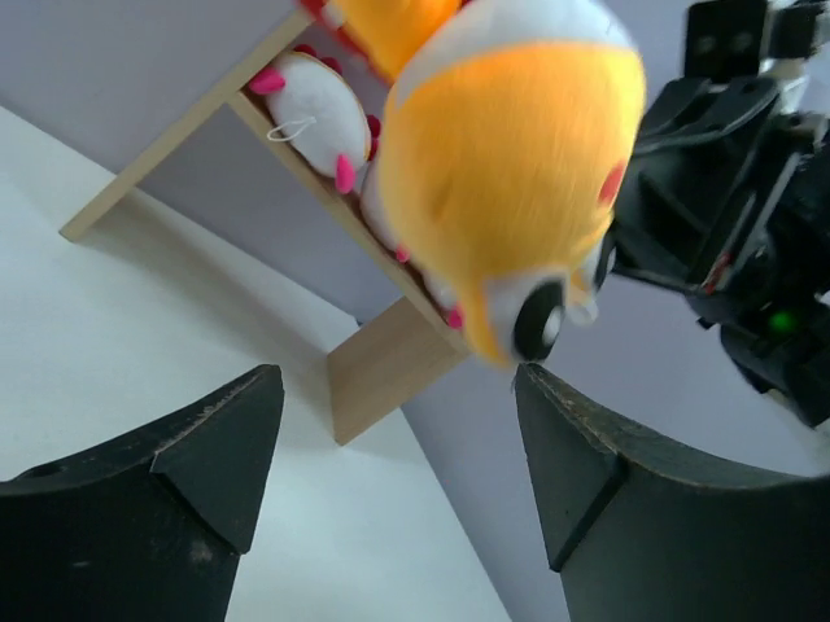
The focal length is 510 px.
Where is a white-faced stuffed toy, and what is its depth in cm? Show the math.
Pixel: (318, 115)
Opposite edges: (275, 61), (356, 175)
Apparent span = sqrt((356 - 275)**2 + (175 - 61)**2) = 140 px
Actual span ~ 11.8 cm
Distance = focal length * actual span / apparent span = 510 * 11.8 / 140 = 43.0 cm
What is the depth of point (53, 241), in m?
0.452
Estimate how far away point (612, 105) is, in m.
0.127
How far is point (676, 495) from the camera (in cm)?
5.9
